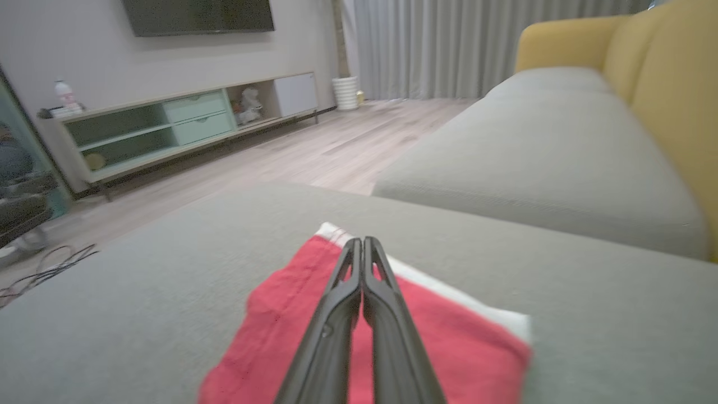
Question: what depth is the TV cabinet located at (168,124) at
No need to be exact.
Answer: 1.8 m

Question: Does the camera see the spot at (75,220) from a shorter distance than the red cloth located at (280,337)?
Answer: No

Question: how far between the red cloth located at (280,337) and the spot at (376,295)
No need to be exact.
Answer: 0.1 m

Question: depth of the spot at (309,73)
No need to be exact.
Answer: 2.7 m

Question: The spot at (376,295) closer than 0.16 m to the lens?
Answer: Yes

Question: How far does the spot at (574,152) lie from the point of view of this shot? No need to be exact.
Answer: 0.5 m

